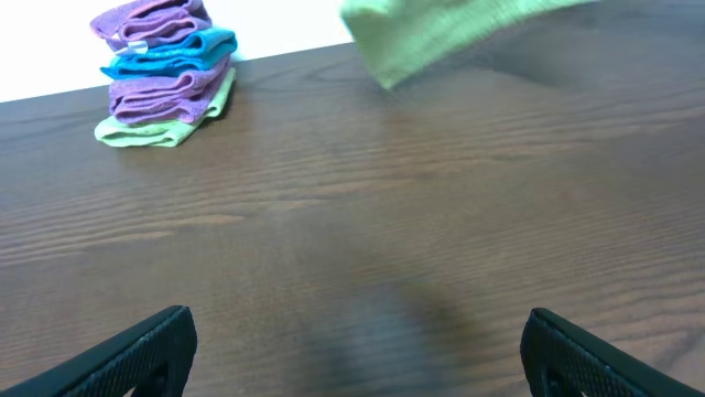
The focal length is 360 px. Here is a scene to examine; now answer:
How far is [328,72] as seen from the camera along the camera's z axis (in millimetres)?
512

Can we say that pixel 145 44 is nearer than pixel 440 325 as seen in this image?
No

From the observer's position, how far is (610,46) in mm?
498

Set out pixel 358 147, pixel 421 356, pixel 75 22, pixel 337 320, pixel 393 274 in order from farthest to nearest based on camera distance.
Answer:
pixel 75 22
pixel 358 147
pixel 393 274
pixel 337 320
pixel 421 356

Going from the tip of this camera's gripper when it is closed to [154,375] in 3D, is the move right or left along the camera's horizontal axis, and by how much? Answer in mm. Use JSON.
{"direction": "left", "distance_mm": 44}

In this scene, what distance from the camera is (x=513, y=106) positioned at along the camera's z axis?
1.351ft

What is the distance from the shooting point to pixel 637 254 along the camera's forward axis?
0.260m

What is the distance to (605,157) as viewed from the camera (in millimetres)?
337

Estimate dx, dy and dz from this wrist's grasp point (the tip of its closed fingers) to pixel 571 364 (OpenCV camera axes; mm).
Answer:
(46, 1, -21)

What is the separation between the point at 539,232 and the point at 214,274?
0.258 meters

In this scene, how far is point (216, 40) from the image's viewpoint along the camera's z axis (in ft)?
1.417

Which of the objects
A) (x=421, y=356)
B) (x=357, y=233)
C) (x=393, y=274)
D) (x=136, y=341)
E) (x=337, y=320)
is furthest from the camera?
(x=357, y=233)

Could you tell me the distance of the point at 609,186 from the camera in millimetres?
309

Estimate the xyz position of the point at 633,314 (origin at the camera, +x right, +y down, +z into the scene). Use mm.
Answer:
(180, 75, 229)

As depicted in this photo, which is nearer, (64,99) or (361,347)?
(361,347)

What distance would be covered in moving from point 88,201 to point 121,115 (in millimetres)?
107

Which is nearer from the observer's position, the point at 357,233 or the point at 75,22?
the point at 357,233

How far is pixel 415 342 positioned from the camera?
228mm

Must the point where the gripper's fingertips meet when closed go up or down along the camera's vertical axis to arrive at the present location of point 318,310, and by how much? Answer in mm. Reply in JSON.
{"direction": "down", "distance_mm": 44}

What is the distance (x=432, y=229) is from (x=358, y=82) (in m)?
0.270

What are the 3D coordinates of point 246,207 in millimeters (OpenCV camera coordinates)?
(-100, 8, 329)

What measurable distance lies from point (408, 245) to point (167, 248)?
0.660 feet

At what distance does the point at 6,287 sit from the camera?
0.935 ft

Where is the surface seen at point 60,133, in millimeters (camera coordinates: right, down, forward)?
(-375, -83, 450)

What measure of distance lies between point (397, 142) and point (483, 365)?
0.233 metres

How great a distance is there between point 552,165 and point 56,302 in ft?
1.423

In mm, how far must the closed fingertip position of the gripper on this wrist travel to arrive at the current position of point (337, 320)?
156
